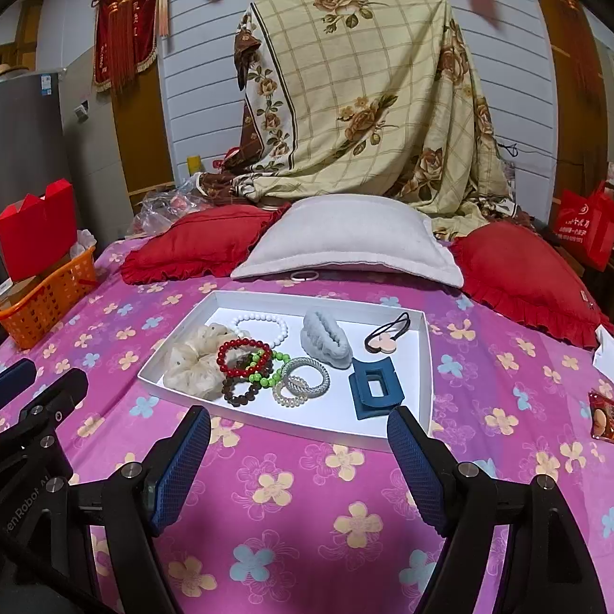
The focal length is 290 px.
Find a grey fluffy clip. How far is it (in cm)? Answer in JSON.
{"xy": [324, 342], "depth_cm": 33.1}
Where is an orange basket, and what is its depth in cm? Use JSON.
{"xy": [49, 297], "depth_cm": 46.3}
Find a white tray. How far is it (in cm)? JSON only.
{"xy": [324, 418], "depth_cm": 29.9}
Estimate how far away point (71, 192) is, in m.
0.437
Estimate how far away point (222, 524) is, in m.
0.215
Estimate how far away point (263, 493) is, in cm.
23.9
